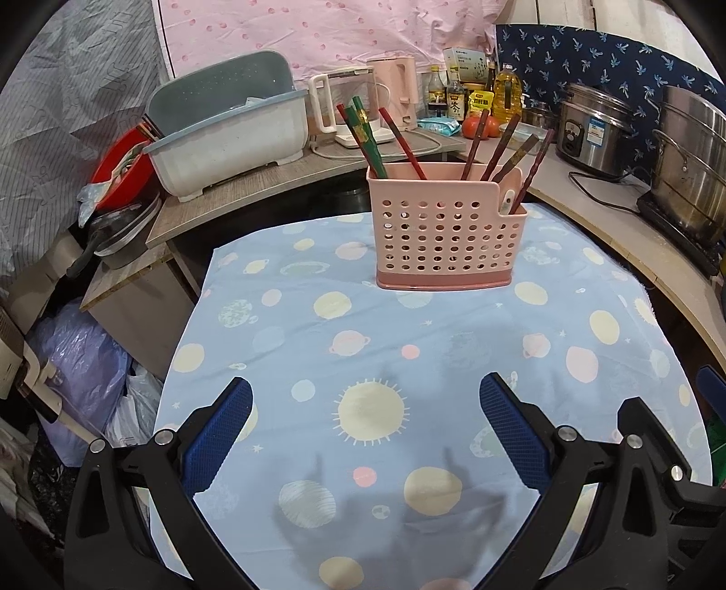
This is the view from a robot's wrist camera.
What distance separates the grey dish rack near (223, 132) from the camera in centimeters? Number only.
48
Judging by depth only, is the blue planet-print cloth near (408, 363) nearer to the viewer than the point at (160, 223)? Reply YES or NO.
YES.
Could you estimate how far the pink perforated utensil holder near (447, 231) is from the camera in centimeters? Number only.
29
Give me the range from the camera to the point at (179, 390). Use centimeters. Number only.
27
